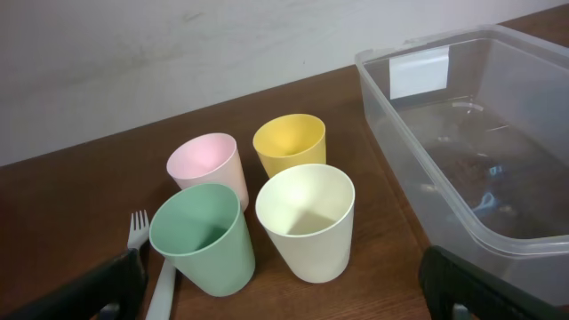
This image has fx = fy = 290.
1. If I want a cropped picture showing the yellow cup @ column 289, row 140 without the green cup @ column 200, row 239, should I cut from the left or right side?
Left.
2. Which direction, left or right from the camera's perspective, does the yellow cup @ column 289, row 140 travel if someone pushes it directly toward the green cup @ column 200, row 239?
Left.
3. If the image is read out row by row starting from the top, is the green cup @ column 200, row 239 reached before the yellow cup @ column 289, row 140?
No.
